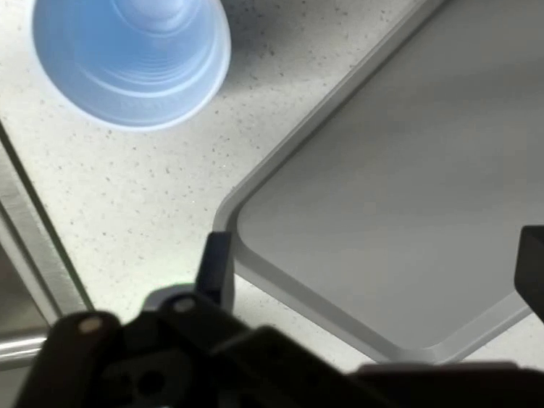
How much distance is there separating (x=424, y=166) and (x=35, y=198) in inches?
12.36

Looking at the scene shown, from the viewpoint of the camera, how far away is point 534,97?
1.308ft

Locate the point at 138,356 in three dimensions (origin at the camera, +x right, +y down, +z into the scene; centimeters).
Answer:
(-2.6, 3.0, 10.5)

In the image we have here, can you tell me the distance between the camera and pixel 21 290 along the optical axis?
645 millimetres

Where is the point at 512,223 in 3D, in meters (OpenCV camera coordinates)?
(0.212, 0.017, 0.464)

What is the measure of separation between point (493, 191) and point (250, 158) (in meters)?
0.207

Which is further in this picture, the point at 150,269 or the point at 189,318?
the point at 150,269

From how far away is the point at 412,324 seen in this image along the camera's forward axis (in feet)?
1.731

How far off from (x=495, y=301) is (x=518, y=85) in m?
0.225

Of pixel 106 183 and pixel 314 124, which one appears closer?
pixel 314 124

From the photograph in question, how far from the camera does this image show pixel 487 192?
0.444m

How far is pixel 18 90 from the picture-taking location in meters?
0.376

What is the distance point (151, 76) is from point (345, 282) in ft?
0.893

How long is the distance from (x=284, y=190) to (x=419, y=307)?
0.194 m

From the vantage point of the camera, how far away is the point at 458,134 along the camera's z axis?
1.352 ft

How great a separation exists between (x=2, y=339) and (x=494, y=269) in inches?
22.76

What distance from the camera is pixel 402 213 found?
45.1 centimetres

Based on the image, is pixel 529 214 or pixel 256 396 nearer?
pixel 256 396

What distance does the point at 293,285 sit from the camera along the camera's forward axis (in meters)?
0.481

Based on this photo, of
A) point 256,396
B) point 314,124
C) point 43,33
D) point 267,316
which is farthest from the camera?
point 267,316

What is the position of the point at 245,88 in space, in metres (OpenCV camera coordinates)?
(-0.020, -0.085, 0.385)

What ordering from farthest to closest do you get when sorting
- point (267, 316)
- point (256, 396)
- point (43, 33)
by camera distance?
1. point (267, 316)
2. point (43, 33)
3. point (256, 396)

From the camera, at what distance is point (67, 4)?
272mm
